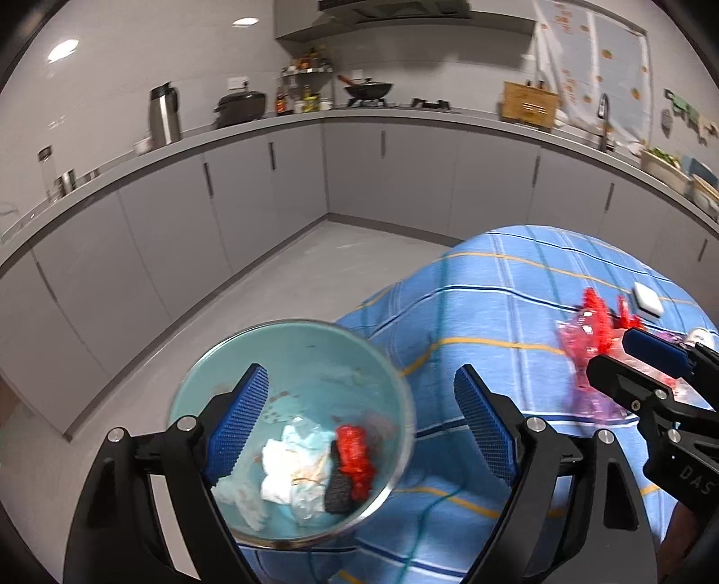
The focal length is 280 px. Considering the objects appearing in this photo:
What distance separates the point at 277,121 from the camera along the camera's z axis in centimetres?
114.9

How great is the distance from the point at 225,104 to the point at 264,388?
165.8cm

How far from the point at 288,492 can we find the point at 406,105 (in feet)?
6.325

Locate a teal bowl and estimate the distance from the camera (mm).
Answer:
(315, 360), 312 mm

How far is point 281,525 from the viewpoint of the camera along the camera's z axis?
0.261 metres

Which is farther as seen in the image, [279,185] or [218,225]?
[279,185]

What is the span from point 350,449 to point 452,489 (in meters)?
0.170

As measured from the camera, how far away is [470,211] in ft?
4.538

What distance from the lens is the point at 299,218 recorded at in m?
1.618

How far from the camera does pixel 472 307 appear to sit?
276 millimetres

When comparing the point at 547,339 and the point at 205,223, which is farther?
the point at 205,223

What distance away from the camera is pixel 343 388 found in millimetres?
325

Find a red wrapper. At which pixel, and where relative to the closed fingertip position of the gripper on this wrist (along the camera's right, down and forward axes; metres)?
[355,454], offset (-0.006, 0.169, 0.183)

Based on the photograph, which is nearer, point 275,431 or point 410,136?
point 275,431

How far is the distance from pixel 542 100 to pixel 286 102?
182.1 cm

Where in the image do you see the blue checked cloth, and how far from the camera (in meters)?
(494, 288), 0.295 meters

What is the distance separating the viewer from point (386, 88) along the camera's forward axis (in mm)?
1396

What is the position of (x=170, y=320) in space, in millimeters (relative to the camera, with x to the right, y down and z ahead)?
(-830, 113, 1004)

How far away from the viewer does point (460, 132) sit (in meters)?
1.149

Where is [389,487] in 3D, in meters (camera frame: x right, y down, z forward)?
(0.020, 0.133, 0.158)
